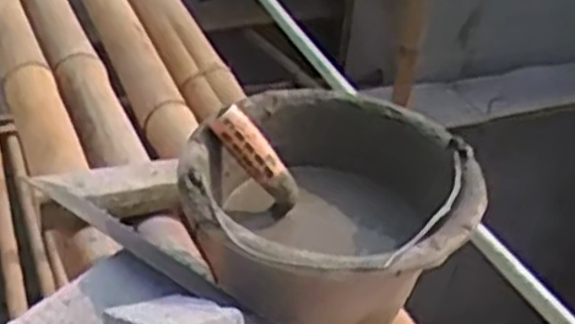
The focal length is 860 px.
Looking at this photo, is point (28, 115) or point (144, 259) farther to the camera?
point (28, 115)

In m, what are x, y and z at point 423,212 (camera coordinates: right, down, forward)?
(0.122, 0.046, 0.787)

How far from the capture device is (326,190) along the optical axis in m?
0.788

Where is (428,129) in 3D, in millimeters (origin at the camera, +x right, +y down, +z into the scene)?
(126, -29, 788)

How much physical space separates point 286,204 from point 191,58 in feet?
1.584

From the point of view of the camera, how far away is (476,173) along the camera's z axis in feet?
2.371

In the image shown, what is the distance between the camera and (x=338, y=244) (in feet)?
2.617

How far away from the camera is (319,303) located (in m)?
0.722

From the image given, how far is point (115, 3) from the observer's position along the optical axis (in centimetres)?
133.8

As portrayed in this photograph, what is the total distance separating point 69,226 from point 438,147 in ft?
1.201

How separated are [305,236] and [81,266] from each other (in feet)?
0.771

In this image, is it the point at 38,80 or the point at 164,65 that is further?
the point at 164,65

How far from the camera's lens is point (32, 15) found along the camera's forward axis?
1.282m

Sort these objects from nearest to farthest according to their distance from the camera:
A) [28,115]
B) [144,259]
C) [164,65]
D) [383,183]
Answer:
1. [144,259]
2. [383,183]
3. [28,115]
4. [164,65]

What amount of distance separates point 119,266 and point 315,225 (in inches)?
7.61

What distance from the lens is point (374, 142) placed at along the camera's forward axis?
812mm

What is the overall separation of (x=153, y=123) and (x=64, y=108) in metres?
0.120

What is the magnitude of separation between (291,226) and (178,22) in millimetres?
594

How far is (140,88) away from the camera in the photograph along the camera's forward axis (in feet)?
3.853

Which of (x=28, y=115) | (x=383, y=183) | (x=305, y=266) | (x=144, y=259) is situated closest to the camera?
(x=305, y=266)

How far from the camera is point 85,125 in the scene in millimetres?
1034

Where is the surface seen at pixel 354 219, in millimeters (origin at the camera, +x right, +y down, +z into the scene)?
(62, 52, 796)

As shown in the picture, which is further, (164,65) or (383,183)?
(164,65)
